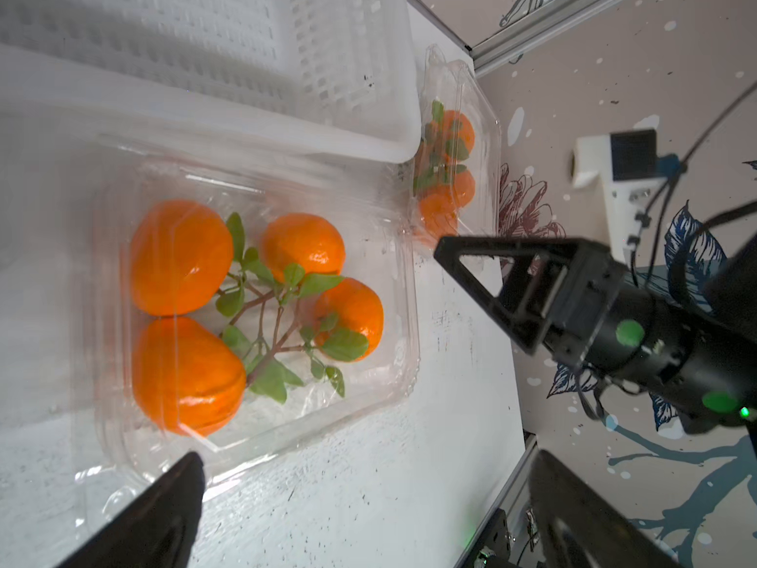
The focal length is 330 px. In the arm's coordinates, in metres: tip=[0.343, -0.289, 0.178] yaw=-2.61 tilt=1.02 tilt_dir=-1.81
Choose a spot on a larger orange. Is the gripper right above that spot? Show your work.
Larger orange: at (189, 376)
Going straight down, the gripper lands at: (207, 417)
Offset right in the image: about -0.010 m
Offset up in the image: about 0.020 m
Image right, in the arm's axes = (cos(yaw), sin(yaw)) = (cos(-2.61), sin(-2.61)) = (-0.862, -0.507)
Image up, in the arm's axes = (-sin(yaw), cos(yaw)) = (0.507, -0.862)
Move = offset right * image right + offset up * image up = -0.010 * (-0.862, -0.507) + 0.020 * (0.507, -0.862) = (0.019, -0.012) m
New position = tip + move = (0.343, -0.289) + (0.019, -0.012) = (0.362, -0.301) m
Distance to move = sqrt(0.019^2 + (-0.012)^2) = 0.022 m
Lined up (within 0.02 m)? 0.022 >= 0.02, so no
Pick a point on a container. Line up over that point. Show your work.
Container: at (456, 162)
Going straight down, the gripper lands at: (207, 417)
Offset right in the image: about 0.277 m
Offset up in the image: about 0.240 m
Image right, in the arm's axes = (cos(yaw), sin(yaw)) = (cos(-2.61), sin(-2.61)) = (-0.862, -0.507)
Image up, in the arm's axes = (-sin(yaw), cos(yaw)) = (0.507, -0.862)
Move = offset right * image right + offset up * image up = 0.277 * (-0.862, -0.507) + 0.240 * (0.507, -0.862) = (-0.117, -0.347) m
New position = tip + move = (0.343, -0.289) + (-0.117, -0.347) = (0.226, -0.636) m
Distance to move = sqrt((-0.117)^2 + (-0.347)^2) = 0.366 m
Lined up already (within 0.02 m)? 0.366 >= 0.02, so no
